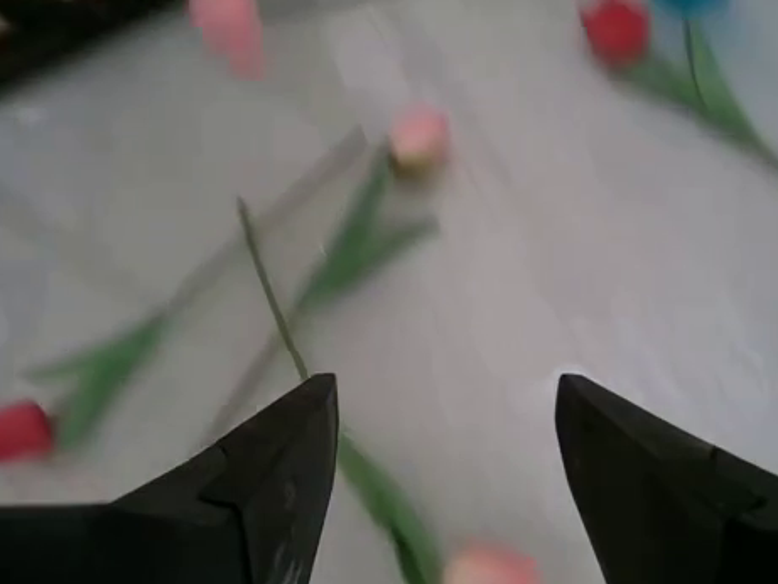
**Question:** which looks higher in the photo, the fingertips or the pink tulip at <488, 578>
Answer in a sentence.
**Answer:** The fingertips are higher in the photo.

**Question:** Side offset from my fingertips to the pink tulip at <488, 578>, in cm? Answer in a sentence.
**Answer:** Measured left/right from the fingertips, the pink tulip at <488, 578> sits 2.9 centimeters to the right.

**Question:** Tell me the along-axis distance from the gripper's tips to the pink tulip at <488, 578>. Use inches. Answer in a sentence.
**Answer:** The pink tulip at <488, 578> lies ahead of the gripper tips, along the gripper axis, by 3.5 inches.

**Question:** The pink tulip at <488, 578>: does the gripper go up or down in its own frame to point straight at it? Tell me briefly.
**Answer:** The gripper should go down.

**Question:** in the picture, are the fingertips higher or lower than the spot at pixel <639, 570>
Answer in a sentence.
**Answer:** In the picture, the fingertips appear higher than the spot at pixel <639, 570>.

